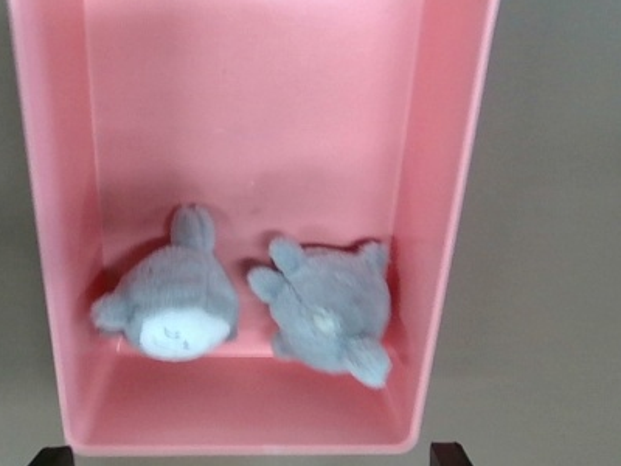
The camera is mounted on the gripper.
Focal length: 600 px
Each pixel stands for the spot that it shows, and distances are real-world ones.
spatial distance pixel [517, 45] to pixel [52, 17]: 29.7 cm.
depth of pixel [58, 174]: 35.4 cm.
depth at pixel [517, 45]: 41.2 cm.
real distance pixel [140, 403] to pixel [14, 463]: 17.5 cm.
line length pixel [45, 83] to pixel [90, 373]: 22.1 cm.
